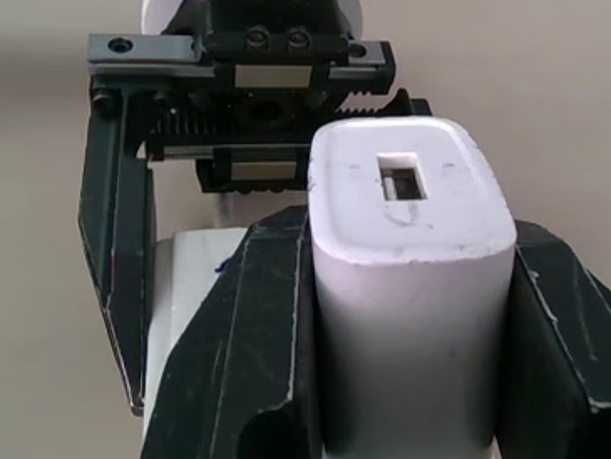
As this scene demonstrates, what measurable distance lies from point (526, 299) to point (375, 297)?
0.016 m

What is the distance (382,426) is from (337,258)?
23 mm

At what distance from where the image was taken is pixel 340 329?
0.242 ft

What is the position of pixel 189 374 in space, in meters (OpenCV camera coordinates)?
(-0.010, 0.013, 0.062)

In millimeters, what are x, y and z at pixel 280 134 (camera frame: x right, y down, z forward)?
(-7, -25, 175)

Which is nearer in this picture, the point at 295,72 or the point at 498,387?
the point at 498,387

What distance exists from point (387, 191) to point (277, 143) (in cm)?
9.8

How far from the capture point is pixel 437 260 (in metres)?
0.067

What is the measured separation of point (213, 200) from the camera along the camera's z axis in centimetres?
22.2

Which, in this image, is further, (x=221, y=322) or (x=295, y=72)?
(x=295, y=72)

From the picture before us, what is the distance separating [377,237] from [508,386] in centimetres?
2.4

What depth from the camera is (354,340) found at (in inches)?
2.90

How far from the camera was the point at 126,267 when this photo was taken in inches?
5.44

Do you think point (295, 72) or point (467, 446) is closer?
point (467, 446)

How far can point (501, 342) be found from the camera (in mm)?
76

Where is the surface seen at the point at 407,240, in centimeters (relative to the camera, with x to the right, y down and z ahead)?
(1.1, 0.1, 7.0)

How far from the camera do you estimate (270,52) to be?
6.10 inches

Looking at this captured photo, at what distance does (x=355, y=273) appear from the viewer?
69mm

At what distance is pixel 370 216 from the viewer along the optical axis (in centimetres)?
7.3

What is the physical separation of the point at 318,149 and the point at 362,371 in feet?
0.094
